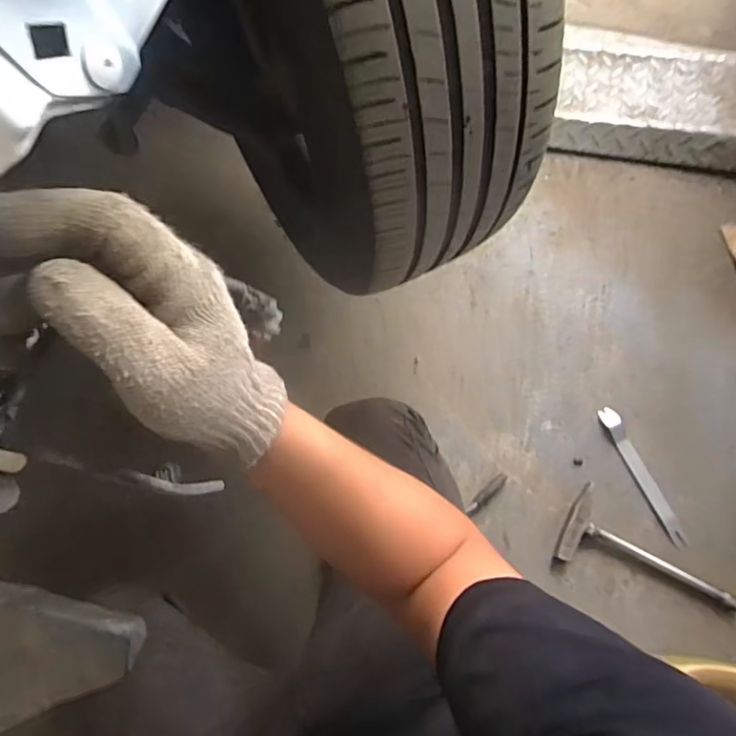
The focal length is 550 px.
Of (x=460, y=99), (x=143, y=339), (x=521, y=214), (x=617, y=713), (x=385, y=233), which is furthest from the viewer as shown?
(x=521, y=214)

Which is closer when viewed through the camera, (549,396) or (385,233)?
(385,233)

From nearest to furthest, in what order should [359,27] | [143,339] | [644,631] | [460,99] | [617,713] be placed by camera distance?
[143,339] < [617,713] < [359,27] < [460,99] < [644,631]

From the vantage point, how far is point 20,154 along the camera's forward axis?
17.8cm

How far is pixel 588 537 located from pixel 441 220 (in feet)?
1.98

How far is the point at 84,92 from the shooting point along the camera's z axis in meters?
0.19

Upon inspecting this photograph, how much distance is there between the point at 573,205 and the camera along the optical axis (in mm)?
1004

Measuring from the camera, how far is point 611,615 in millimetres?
835

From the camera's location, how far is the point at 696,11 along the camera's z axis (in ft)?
3.57

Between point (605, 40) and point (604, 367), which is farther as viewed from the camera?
point (605, 40)

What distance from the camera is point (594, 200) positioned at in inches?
40.01

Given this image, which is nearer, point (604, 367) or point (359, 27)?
point (359, 27)

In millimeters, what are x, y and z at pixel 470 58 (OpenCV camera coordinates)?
(73, -219, 387)

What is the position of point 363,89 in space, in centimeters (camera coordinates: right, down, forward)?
(-0.3, -19.0, 37.2)

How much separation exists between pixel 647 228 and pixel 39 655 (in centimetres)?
107.2

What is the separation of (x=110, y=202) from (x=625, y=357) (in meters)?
0.89

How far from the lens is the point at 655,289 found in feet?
3.12

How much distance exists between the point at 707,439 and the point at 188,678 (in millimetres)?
855

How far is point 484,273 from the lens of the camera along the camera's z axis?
97.1 cm

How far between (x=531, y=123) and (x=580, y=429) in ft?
1.92

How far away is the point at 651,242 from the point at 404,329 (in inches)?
18.85

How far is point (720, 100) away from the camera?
3.236 feet

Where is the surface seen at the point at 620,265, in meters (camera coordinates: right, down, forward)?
(0.442, -0.180, 0.957)
